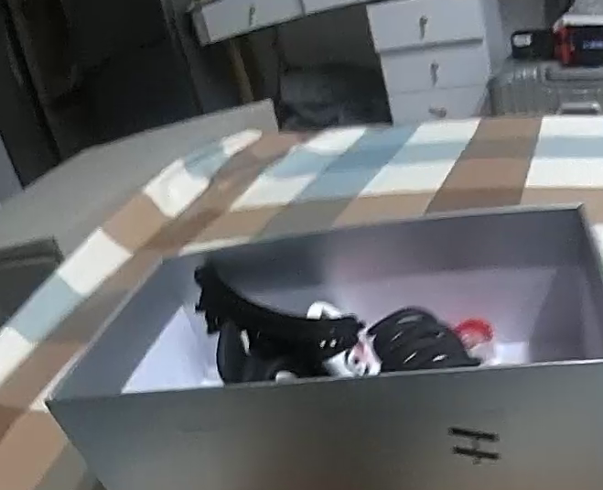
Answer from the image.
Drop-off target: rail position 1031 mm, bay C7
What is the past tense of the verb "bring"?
The past tense of "bring" is "brought".
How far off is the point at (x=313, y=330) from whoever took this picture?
about 7.6 in
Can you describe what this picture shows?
An open silver-grey box holding black, white and red items sits on a checked cloth, with furniture in the background.
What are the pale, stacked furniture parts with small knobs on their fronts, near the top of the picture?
Drawers
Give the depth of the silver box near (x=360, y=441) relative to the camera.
about 5.6 in
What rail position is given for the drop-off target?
1031 mm
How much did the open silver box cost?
The photo doesn't show what the box cost, so I can't tell.
